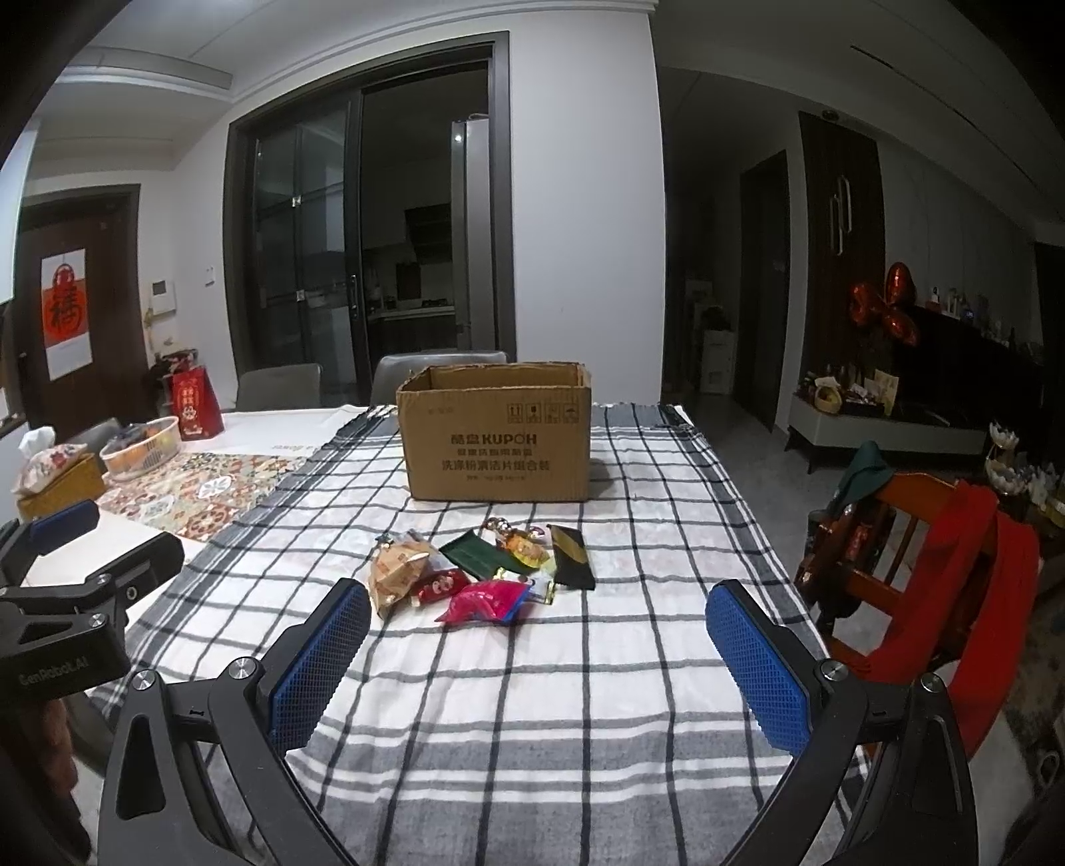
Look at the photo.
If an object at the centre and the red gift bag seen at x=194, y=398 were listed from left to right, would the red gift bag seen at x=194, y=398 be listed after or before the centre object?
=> before
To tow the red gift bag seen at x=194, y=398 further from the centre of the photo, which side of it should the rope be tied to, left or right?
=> left
